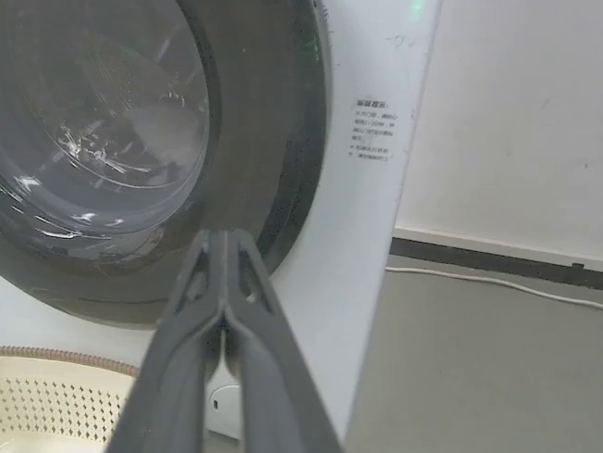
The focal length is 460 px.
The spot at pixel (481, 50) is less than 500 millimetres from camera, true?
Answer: No
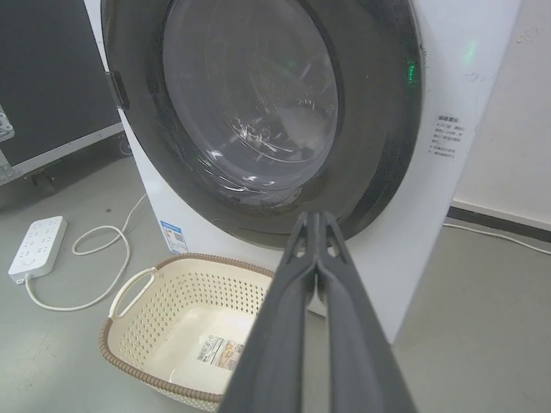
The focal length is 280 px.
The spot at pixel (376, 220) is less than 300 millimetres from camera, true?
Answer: No
